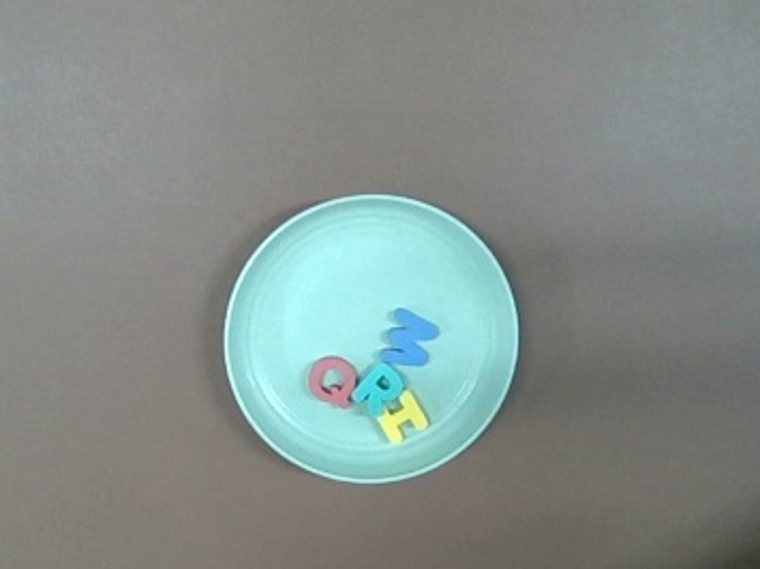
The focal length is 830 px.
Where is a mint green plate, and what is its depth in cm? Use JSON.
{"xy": [322, 283], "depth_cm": 57.7}
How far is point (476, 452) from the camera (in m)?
0.608
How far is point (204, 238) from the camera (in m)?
0.573
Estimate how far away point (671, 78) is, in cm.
55.8
